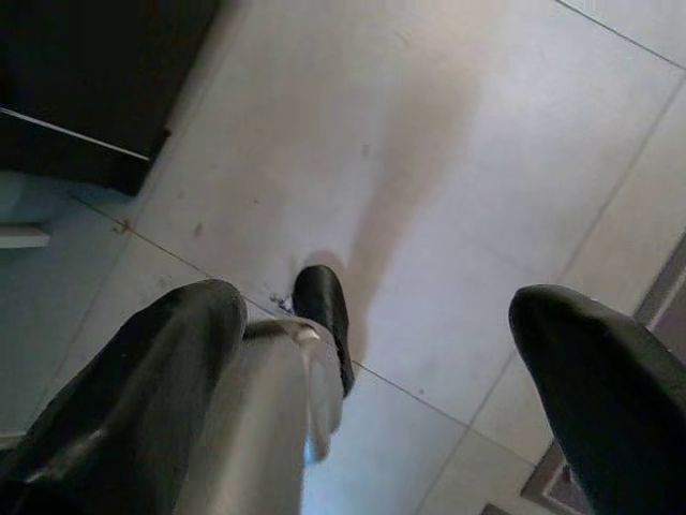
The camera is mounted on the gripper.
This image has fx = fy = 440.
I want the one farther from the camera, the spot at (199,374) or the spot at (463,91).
The spot at (463,91) is deeper.
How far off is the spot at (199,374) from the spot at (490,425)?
Somewhere around 63.1cm.
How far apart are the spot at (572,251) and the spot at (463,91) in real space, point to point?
I'd say 26.6cm.
